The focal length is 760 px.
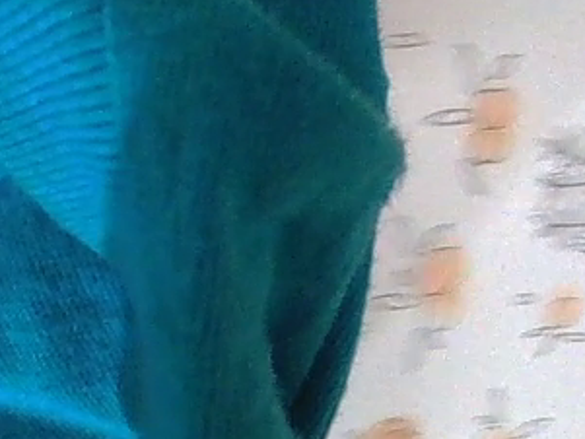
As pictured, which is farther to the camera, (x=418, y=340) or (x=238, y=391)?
(x=418, y=340)

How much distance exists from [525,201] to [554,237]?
0.047ft

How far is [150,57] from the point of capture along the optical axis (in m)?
0.08

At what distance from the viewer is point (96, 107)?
0.08m

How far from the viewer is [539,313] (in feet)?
0.62

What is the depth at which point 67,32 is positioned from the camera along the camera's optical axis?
0.265 ft

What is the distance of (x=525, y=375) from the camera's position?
0.631 feet

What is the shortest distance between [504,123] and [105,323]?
0.10m

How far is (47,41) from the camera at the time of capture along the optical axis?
82 mm

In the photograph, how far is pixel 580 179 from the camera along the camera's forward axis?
18.5 centimetres

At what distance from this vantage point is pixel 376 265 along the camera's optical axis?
6.37 inches

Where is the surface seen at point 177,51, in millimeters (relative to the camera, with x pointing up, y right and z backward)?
(18, -12, -79)

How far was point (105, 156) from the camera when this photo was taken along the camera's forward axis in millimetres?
83

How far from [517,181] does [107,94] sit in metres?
0.12

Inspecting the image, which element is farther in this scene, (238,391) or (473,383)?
(473,383)

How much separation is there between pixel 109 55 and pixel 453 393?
0.13 metres

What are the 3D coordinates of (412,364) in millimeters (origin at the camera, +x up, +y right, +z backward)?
(-33, 27, -173)

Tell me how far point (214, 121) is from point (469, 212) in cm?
10.3

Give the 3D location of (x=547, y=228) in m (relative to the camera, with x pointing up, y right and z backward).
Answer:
(-0.002, 0.059, -0.184)

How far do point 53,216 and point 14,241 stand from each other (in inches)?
0.45
